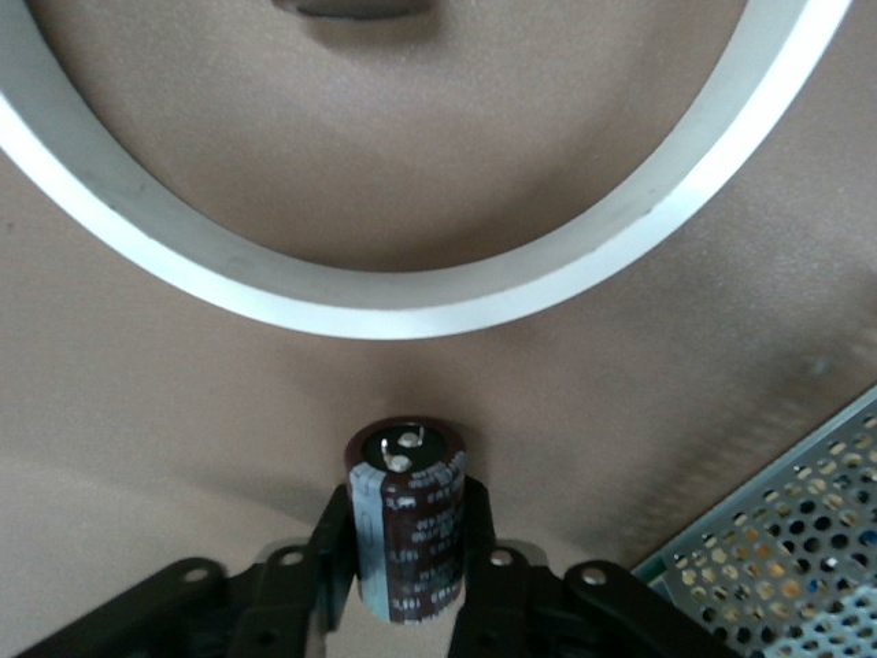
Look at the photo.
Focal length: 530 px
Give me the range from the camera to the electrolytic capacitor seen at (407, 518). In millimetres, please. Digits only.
127
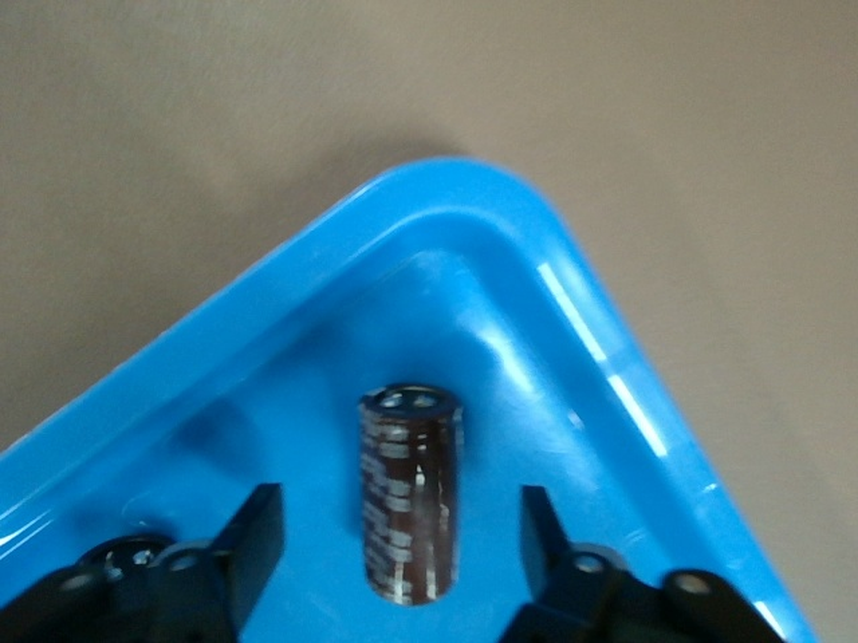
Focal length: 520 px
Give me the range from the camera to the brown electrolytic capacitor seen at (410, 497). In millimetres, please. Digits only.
146
